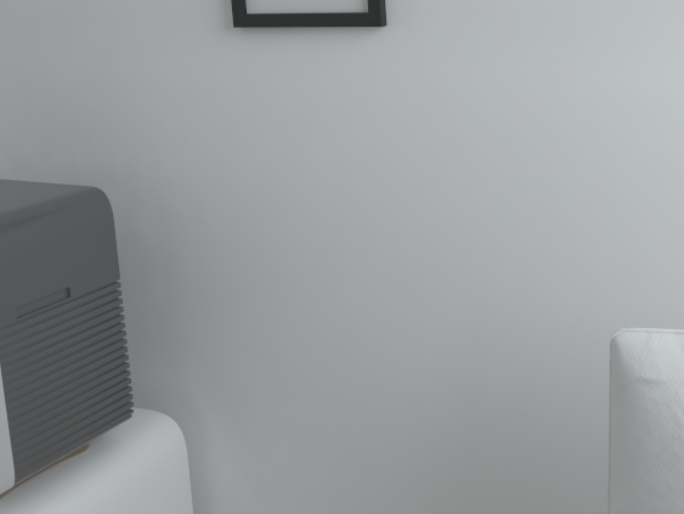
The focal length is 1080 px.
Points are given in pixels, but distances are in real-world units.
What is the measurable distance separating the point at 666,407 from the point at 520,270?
1.23 ft

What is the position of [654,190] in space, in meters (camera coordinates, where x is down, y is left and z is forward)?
(-0.08, -0.37, 1.25)

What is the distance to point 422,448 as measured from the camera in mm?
1523

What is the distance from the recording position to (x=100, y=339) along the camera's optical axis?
1.52m

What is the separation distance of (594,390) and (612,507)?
0.27 m

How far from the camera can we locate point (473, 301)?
1416mm

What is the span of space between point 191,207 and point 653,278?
27.5 inches

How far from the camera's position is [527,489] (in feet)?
4.76

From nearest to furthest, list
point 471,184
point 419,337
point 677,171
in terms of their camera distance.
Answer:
point 677,171, point 471,184, point 419,337

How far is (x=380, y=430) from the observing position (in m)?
1.55

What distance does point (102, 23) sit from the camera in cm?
162

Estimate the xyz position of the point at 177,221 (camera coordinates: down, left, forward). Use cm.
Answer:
(-5, 24, 165)

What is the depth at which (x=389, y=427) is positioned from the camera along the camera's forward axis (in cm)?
154

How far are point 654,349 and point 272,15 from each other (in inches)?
27.4

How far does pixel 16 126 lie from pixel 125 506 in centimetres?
63

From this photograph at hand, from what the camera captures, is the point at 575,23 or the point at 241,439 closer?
the point at 575,23

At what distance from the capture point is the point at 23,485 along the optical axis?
1504 millimetres

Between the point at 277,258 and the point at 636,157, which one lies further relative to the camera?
the point at 277,258

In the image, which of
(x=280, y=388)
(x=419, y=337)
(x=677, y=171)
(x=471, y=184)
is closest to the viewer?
(x=677, y=171)

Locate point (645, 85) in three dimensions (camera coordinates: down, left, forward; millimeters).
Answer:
(-199, -353, 1218)

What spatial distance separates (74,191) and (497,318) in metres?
0.60

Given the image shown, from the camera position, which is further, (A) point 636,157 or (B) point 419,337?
(B) point 419,337

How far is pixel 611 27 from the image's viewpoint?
122cm
